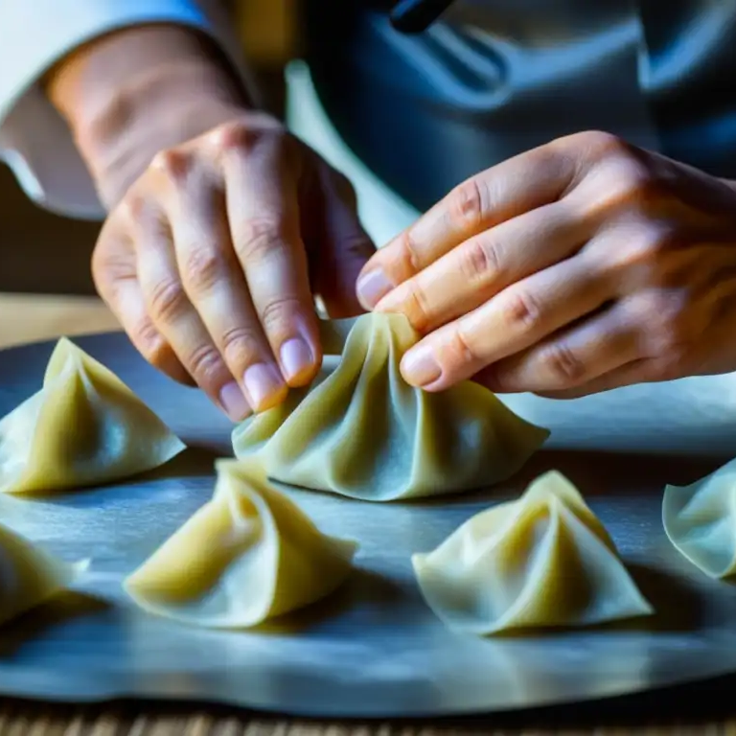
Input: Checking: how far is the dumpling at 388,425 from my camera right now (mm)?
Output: ~658 millimetres
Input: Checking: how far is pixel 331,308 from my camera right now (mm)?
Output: ~708 millimetres
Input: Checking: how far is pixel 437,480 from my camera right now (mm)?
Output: ~638 millimetres
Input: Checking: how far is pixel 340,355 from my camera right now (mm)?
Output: ~672 millimetres
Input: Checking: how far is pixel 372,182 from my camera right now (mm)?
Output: ~890 millimetres
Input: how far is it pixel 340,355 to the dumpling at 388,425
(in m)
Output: ~0.032 metres
